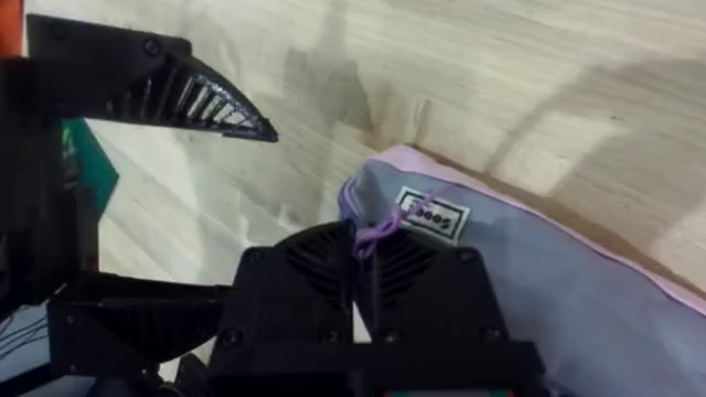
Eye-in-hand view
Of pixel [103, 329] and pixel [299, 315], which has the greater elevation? pixel [299, 315]
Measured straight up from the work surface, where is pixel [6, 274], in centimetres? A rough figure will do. roughly 18 cm
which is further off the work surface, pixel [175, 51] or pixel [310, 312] pixel [310, 312]
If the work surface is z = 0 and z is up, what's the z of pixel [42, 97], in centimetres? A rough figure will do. roughly 17 cm
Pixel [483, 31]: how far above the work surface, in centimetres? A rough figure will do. roughly 0 cm
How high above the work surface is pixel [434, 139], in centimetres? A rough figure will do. roughly 0 cm
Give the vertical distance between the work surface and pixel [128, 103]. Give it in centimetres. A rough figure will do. roughly 15 cm
